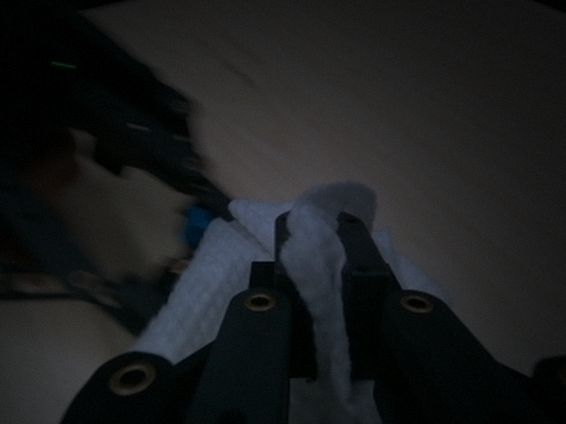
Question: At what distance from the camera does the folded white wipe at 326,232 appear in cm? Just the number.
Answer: 8.2

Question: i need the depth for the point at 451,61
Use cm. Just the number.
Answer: 32.6

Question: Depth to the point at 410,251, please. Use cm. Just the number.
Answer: 20.1

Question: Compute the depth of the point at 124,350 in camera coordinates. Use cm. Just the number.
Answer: 16.4

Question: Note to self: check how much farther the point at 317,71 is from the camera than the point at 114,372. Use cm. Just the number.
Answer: 25.7

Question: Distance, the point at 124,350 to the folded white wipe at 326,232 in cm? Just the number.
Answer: 12.5

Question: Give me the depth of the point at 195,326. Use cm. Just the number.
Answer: 8.0

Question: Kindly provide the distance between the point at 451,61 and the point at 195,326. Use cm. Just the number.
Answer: 33.1

